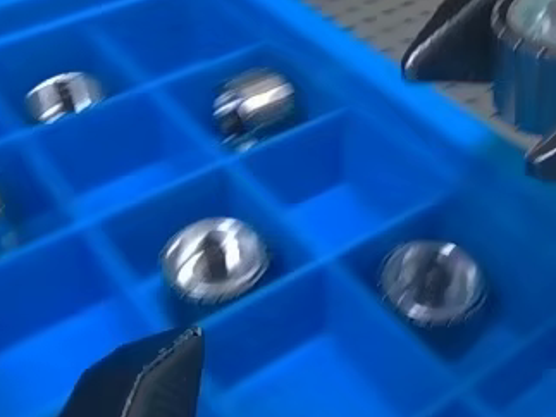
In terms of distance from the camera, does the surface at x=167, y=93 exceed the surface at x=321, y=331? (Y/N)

Y

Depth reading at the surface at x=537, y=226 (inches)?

about 7.4 in

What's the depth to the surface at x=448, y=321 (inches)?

about 7.7 in

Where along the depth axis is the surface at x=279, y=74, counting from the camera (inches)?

about 10.6 in

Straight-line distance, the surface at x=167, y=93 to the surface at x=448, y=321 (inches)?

about 5.5 in

